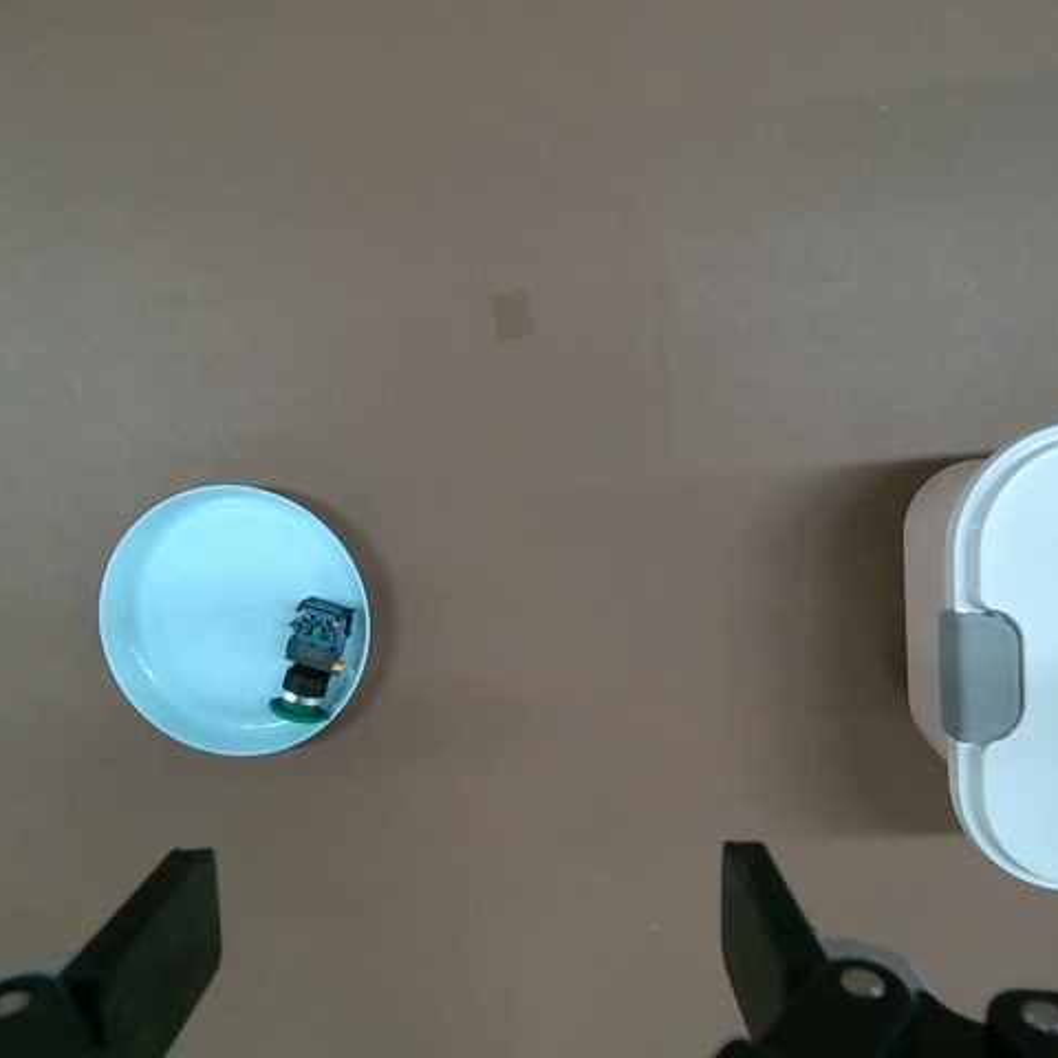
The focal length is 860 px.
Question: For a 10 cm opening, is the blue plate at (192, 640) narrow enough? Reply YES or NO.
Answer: NO.

